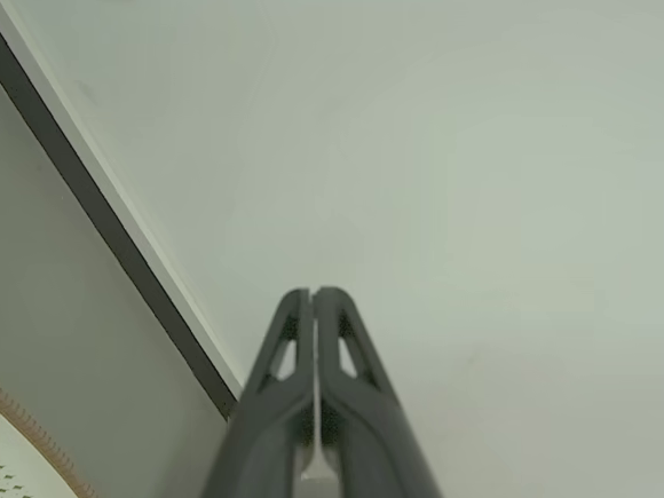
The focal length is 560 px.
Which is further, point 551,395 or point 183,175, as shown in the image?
point 551,395

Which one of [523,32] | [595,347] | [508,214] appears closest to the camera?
[523,32]

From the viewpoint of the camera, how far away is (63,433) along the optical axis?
0.622 m

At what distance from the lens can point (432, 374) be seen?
33.97 inches

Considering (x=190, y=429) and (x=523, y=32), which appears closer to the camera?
(x=523, y=32)

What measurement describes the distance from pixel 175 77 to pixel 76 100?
5.36 inches

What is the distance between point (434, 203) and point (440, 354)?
0.252 m

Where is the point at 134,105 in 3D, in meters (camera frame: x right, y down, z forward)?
(-0.243, -0.176, 0.677)

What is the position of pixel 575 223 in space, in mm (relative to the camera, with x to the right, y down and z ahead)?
(304, -31, 712)

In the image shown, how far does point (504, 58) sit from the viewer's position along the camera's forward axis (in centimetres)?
61.7

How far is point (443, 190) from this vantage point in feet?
2.306

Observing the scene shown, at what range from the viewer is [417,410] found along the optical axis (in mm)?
903

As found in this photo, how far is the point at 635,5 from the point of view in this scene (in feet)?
1.898

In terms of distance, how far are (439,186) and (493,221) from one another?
0.087m

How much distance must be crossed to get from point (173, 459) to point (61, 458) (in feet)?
1.294

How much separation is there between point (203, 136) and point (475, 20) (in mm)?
341

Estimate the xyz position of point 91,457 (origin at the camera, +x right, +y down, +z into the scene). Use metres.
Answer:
(-0.292, 0.254, 0.654)

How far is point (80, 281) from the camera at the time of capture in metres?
0.720

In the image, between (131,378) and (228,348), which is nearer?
(131,378)

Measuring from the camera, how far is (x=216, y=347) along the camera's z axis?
860mm

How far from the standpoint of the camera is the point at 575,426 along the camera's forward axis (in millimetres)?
891

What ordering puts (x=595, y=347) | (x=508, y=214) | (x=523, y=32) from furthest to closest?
1. (x=595, y=347)
2. (x=508, y=214)
3. (x=523, y=32)

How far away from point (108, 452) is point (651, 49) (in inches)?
30.74
